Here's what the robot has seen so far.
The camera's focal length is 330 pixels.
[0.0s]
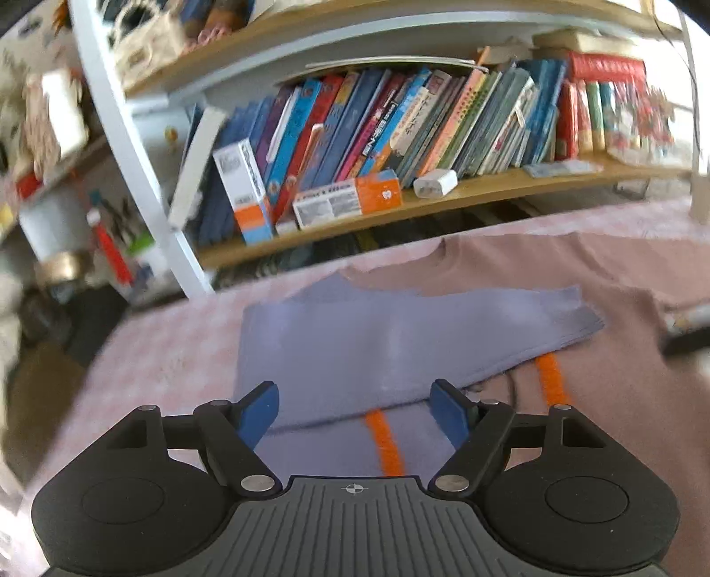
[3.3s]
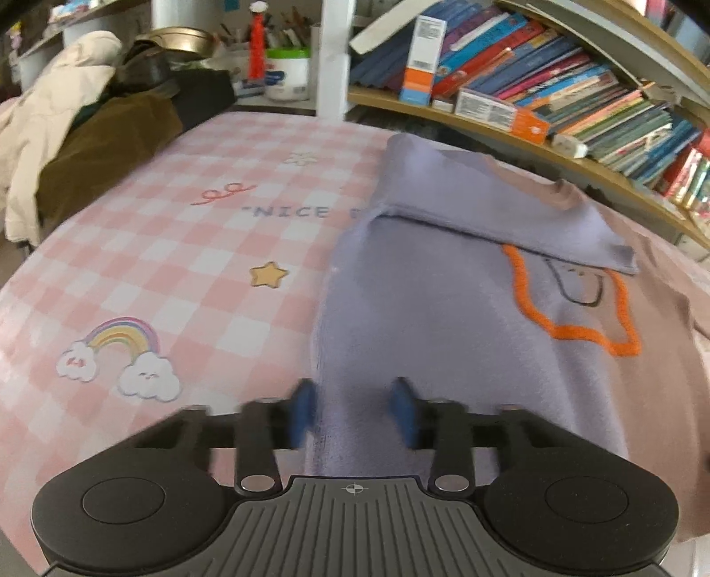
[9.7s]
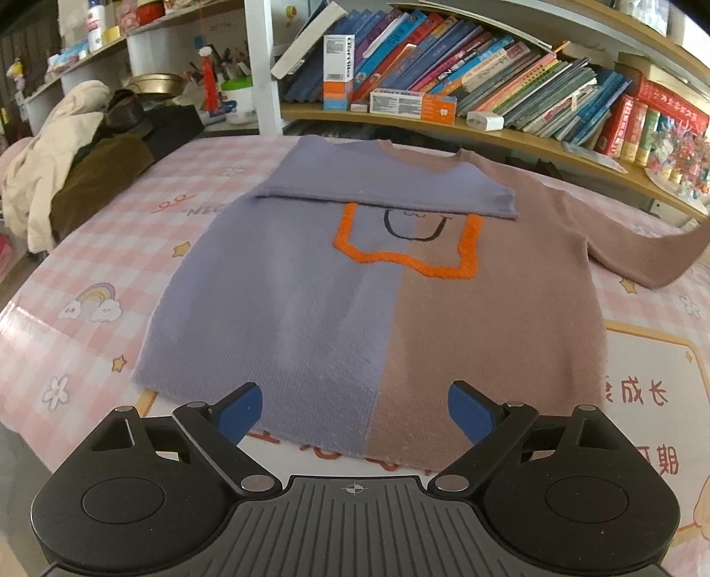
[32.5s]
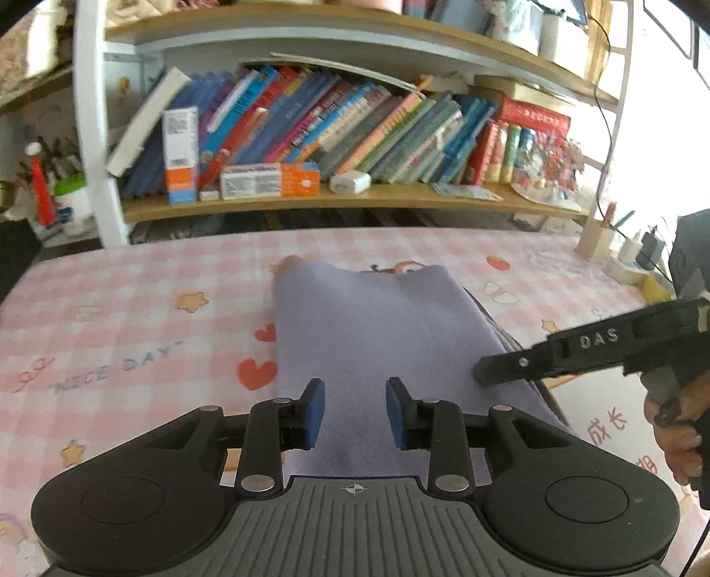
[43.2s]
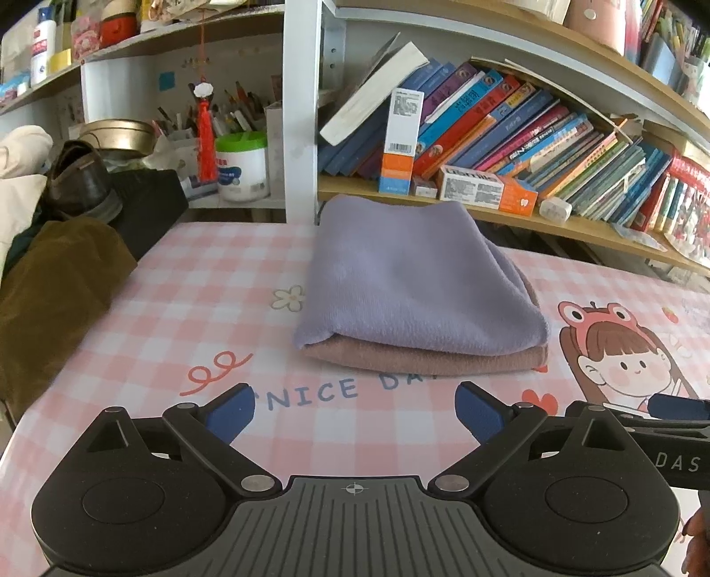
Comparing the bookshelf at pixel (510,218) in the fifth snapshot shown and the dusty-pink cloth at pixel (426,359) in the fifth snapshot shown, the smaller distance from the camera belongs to the dusty-pink cloth.
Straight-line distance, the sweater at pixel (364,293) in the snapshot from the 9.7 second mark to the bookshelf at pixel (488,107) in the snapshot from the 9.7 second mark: 18.1 inches.
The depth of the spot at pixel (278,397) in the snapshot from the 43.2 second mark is 8.6 inches.
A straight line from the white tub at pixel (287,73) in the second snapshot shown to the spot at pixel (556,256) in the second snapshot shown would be 19.2 inches long.
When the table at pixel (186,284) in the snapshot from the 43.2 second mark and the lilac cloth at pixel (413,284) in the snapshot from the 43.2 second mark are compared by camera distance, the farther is the table.
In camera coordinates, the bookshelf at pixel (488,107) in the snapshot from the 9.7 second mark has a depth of 18.6 inches.
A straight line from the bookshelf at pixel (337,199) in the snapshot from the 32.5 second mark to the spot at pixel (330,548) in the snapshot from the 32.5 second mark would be 18.8 inches long.
